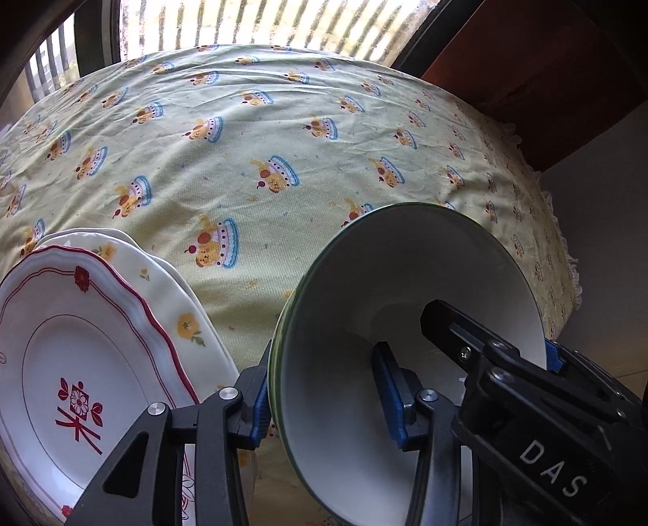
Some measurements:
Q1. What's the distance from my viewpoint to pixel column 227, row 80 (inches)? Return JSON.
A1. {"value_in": 7.9}

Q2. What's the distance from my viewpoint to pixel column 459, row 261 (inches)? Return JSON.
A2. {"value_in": 4.2}

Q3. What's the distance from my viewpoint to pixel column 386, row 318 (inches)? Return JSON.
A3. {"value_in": 4.8}

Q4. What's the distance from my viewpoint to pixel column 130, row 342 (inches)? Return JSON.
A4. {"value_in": 3.3}

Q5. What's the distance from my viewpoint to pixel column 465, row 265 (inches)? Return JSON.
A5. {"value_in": 4.2}

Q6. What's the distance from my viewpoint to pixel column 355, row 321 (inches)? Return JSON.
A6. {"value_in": 4.5}

